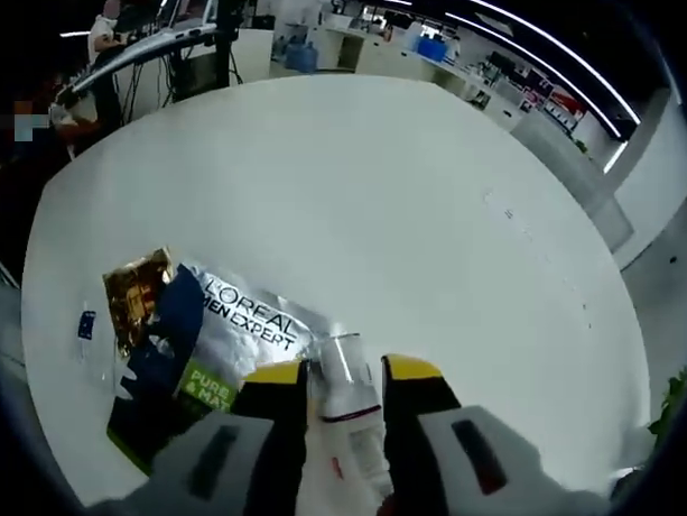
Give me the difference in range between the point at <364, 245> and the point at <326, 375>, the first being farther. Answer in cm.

7.9 centimeters.

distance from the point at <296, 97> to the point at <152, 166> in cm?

25.0 centimeters.

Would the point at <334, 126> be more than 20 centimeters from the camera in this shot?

Yes.

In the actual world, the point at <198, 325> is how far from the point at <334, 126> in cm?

27.6 centimeters.

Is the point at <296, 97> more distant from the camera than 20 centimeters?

Yes.

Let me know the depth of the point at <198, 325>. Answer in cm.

11.7 centimeters.

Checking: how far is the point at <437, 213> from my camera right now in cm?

22.1 centimeters.

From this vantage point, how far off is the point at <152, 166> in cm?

18.1 centimeters.

